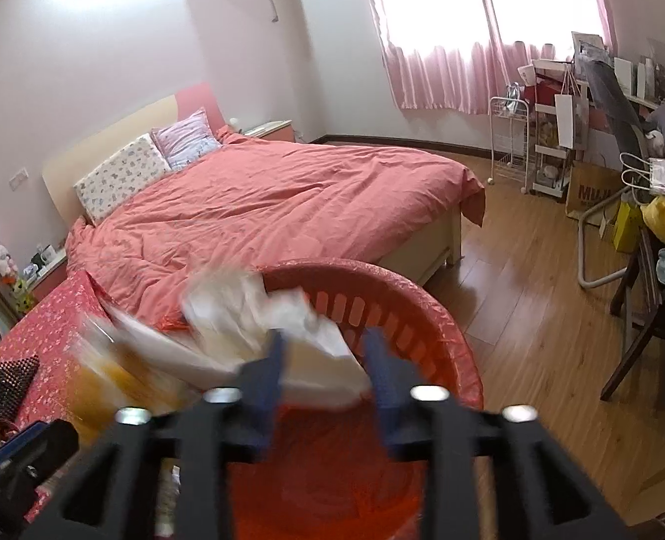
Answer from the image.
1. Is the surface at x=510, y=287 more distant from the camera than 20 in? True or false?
true
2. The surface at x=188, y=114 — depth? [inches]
72.0 in
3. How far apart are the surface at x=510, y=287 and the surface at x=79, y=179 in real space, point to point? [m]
2.438 m
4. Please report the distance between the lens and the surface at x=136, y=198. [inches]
60.4 in
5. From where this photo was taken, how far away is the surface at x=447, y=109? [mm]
1848 mm
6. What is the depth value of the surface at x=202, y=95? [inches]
73.7 in
